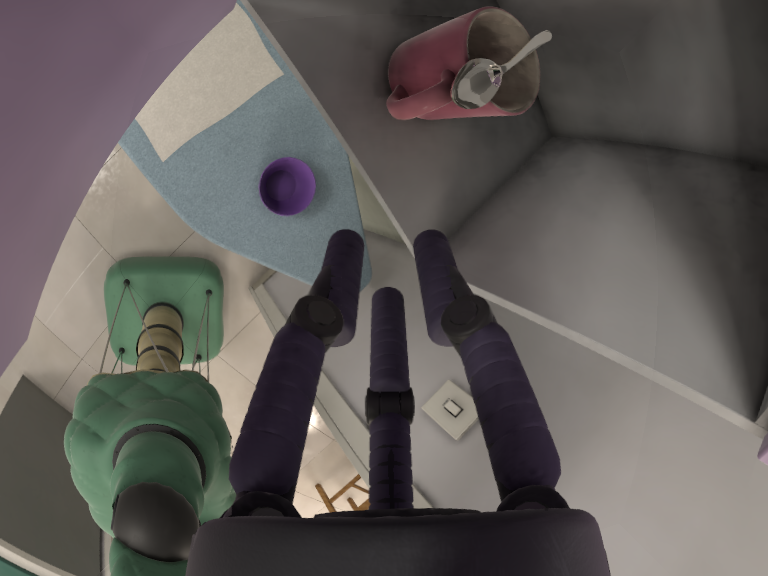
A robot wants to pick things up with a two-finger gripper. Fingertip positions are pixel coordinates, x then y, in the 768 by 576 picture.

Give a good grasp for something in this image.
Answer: [[473, 6], [493, 124]]

